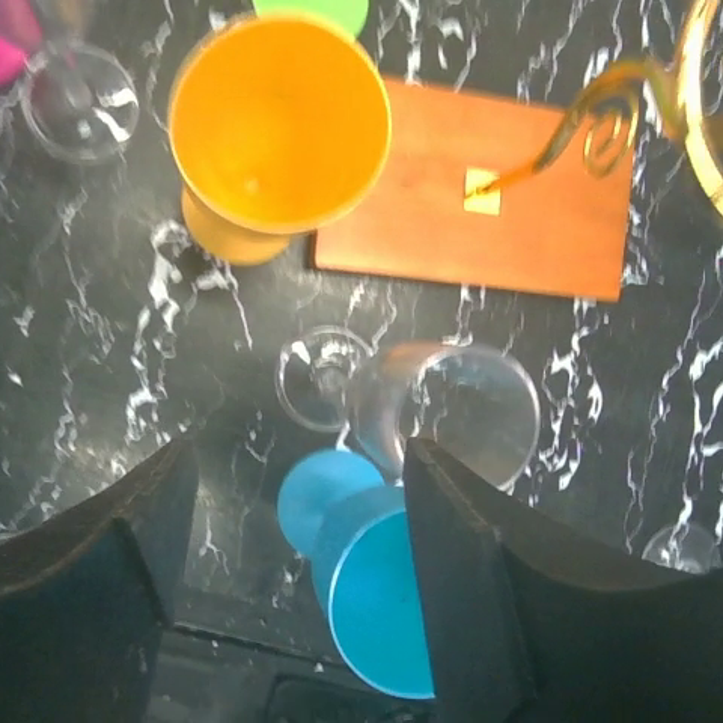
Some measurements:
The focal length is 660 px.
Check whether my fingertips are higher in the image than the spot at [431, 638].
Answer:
Yes.
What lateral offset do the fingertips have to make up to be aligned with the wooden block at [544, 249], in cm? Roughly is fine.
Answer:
The arm's lateral step to align the jaws with the wooden block at [544, 249] is 16 centimeters to the right.
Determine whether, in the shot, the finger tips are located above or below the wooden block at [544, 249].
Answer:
In the shot, the finger tips are below the wooden block at [544, 249].
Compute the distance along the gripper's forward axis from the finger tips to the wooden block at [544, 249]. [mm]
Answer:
To be level with the wooden block at [544, 249], the gripper must still advance 254 millimeters.
